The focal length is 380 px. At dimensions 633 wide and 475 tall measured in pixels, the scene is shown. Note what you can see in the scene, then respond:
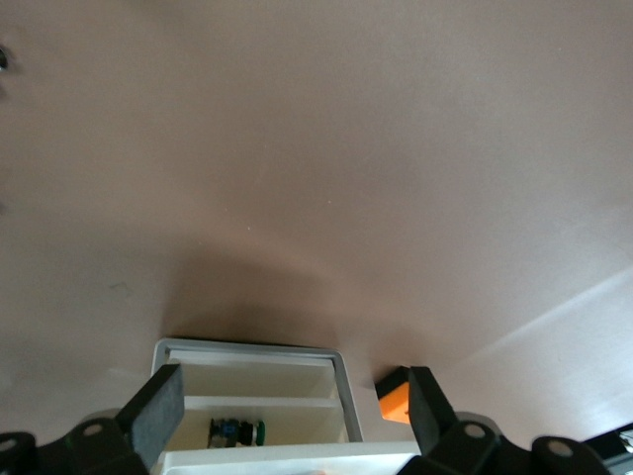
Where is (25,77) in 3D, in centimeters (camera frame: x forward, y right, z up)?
(30.2, -23.4, 13.0)

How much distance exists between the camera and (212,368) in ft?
1.858

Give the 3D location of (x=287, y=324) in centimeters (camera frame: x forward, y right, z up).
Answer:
(56.4, -4.7, -12.1)

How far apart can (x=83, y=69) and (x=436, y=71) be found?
0.976ft

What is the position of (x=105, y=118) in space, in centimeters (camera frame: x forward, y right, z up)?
(33.1, -18.7, 10.7)

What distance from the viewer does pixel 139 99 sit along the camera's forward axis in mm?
325

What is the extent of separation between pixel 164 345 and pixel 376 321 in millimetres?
307

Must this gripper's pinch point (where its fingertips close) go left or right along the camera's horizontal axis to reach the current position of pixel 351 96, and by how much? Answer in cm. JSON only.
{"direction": "right", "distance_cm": 4.0}

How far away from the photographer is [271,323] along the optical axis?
0.557 metres

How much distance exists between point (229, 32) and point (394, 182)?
0.715ft

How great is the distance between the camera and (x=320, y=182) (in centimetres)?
40.6

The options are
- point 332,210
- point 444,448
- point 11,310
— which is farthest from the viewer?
point 11,310

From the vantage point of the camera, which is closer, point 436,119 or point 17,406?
point 436,119

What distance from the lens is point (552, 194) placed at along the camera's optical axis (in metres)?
0.463

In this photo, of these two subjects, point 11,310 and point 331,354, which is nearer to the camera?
point 11,310

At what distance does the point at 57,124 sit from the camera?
32.9 centimetres

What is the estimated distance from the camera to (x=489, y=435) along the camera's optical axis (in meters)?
0.112

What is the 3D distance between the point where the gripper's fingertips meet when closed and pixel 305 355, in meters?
0.452

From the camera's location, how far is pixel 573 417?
3.261 feet

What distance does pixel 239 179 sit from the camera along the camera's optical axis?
390 mm

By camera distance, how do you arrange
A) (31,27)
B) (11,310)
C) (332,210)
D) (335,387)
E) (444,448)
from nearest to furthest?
(444,448)
(31,27)
(332,210)
(11,310)
(335,387)

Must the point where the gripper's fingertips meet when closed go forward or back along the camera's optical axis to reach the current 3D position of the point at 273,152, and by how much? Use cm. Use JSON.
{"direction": "forward", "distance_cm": 21.1}

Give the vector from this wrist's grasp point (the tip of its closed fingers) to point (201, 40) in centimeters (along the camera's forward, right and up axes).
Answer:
(13.7, -8.3, 22.2)

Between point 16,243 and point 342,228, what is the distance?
0.354 metres

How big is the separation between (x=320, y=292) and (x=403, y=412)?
31.2 centimetres

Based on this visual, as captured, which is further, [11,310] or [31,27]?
[11,310]

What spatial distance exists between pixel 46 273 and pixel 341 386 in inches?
16.58
